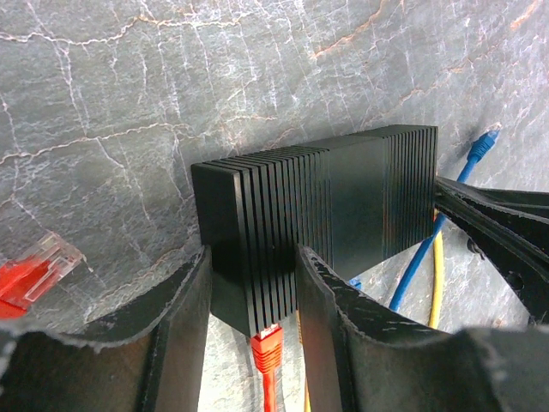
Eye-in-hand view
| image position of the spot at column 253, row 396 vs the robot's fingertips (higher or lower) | lower |
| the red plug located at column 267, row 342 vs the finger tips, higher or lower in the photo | lower |
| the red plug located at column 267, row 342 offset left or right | right: 0.6 cm |
